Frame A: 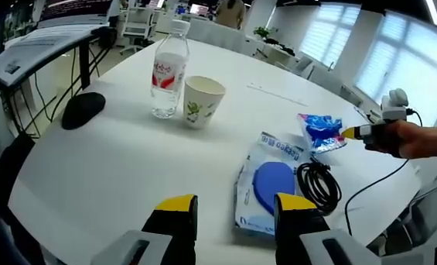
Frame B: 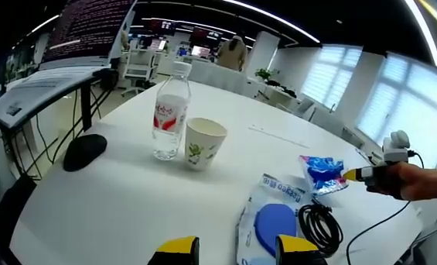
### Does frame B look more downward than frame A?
no

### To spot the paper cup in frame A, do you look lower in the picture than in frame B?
no

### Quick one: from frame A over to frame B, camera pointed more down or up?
up

